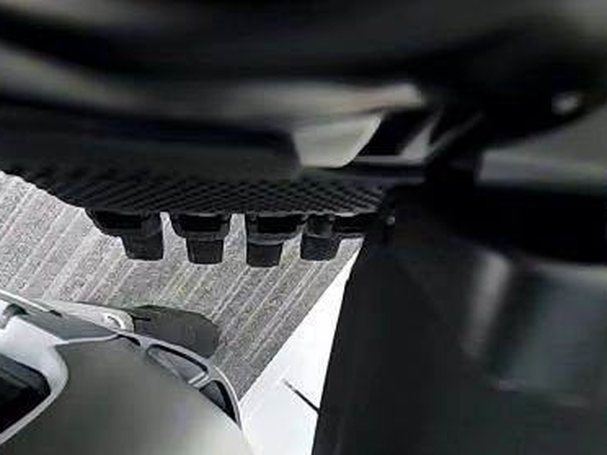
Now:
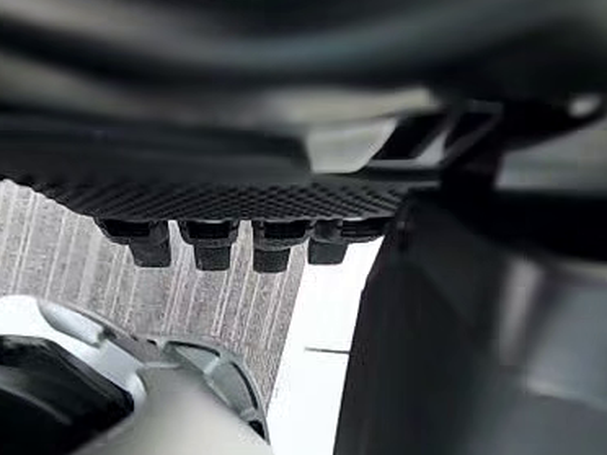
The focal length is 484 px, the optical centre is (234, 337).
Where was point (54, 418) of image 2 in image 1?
on the gripper
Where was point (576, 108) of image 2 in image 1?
moved
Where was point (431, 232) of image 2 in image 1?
on the gripper
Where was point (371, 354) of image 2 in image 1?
on the gripper
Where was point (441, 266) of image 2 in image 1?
on the gripper
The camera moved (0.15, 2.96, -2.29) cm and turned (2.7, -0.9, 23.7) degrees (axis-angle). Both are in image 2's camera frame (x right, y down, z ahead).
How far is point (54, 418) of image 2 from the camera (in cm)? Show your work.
Match in image 1: it moves with the camera, so can't triangulate
Depth by eye ≈ 8.8 cm
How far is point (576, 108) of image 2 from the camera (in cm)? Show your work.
Match in image 1: it moved, so can't triangulate
Depth by eye ≈ 4.6 cm
